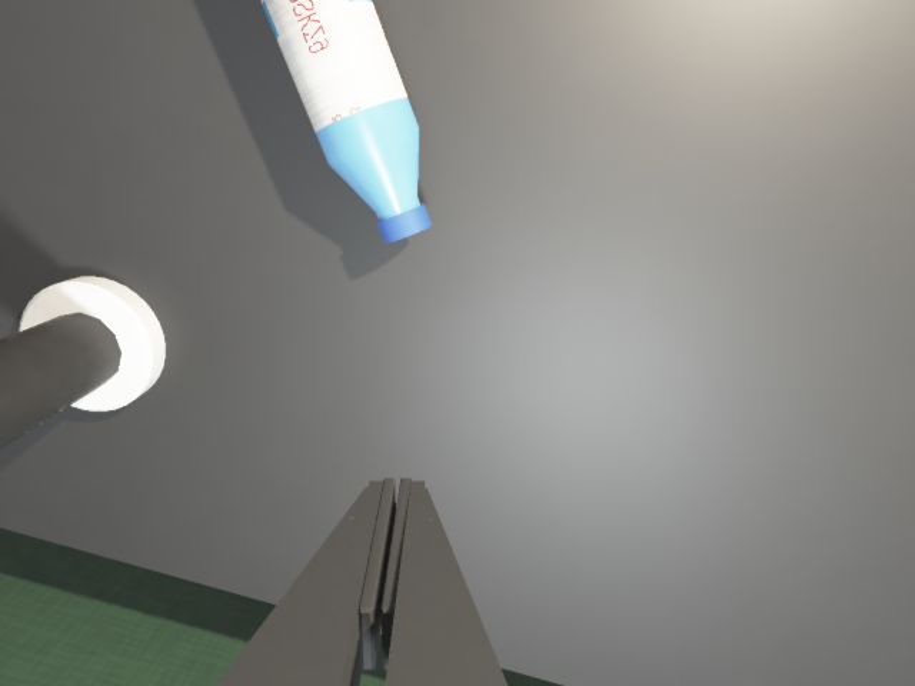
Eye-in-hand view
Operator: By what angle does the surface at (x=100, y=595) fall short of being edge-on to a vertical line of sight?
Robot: 0°
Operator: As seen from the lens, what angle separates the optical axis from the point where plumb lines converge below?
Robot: 18°
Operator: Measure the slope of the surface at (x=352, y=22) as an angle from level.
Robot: 38°
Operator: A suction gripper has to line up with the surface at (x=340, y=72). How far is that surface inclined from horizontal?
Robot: 6°
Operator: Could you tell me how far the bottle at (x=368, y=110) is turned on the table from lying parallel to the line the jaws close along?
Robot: 69°
